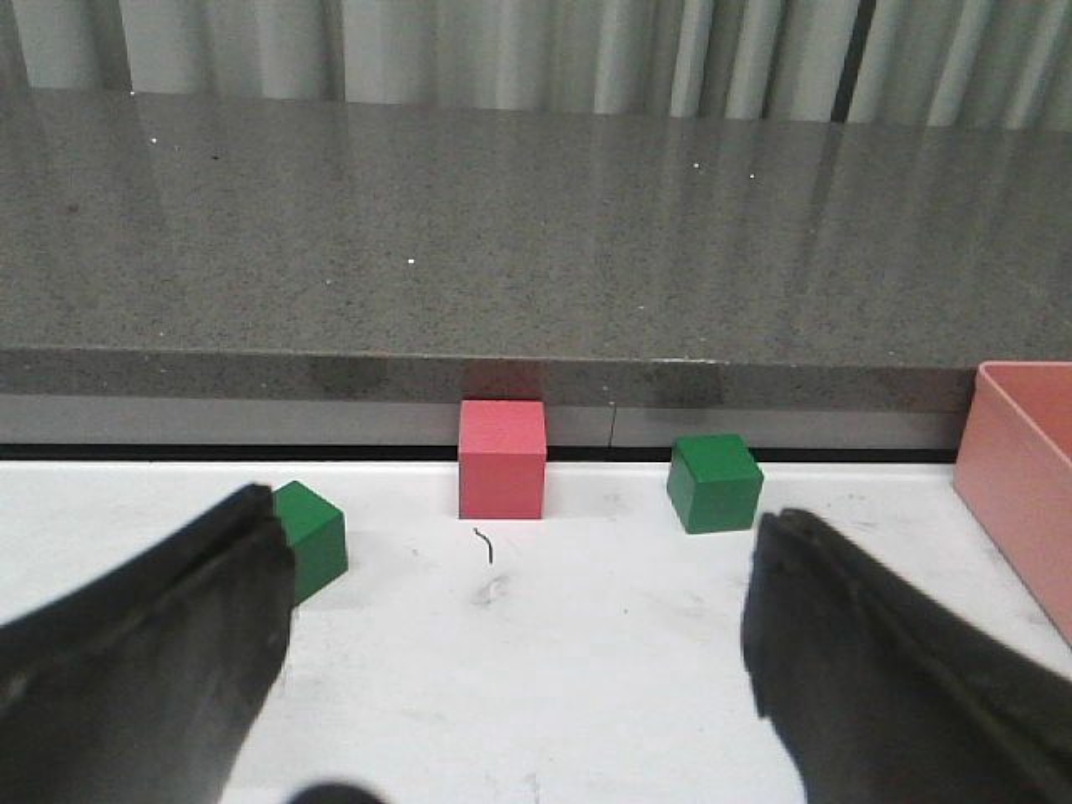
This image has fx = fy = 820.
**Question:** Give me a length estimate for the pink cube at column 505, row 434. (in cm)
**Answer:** 8.3 cm

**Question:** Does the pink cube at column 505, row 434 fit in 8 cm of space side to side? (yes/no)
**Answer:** yes

